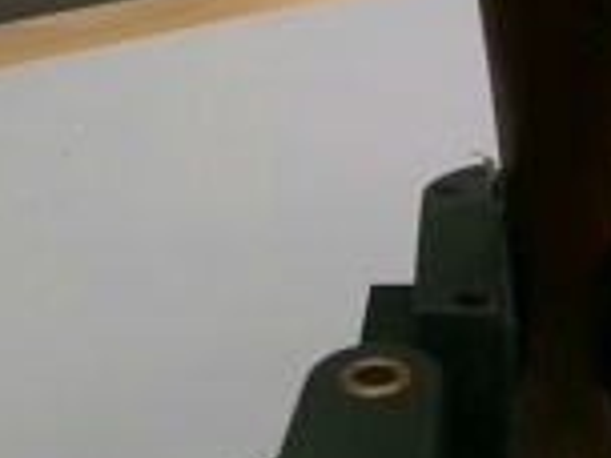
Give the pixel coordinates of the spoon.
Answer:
(584, 10)

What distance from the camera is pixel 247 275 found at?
12.84 inches

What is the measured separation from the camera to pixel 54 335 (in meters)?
0.31

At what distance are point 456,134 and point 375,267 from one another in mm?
86

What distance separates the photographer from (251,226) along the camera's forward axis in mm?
344

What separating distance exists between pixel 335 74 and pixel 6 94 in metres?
0.15

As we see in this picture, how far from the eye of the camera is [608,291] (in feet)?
0.30

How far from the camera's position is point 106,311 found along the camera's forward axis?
1.050 feet

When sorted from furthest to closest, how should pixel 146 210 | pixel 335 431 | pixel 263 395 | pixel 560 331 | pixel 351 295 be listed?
pixel 146 210 → pixel 351 295 → pixel 263 395 → pixel 560 331 → pixel 335 431

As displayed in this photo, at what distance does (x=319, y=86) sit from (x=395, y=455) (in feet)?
1.17

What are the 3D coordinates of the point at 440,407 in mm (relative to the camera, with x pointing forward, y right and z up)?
(68, 11, -14)

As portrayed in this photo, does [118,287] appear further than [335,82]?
No

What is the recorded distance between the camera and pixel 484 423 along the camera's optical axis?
0.258 feet

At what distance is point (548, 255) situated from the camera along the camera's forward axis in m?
0.09

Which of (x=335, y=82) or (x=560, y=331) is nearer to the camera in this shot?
(x=560, y=331)

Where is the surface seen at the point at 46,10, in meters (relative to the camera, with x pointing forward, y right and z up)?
(1.677, -0.462, 0.402)

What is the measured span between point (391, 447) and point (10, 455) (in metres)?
0.24

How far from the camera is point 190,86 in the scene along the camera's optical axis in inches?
16.28
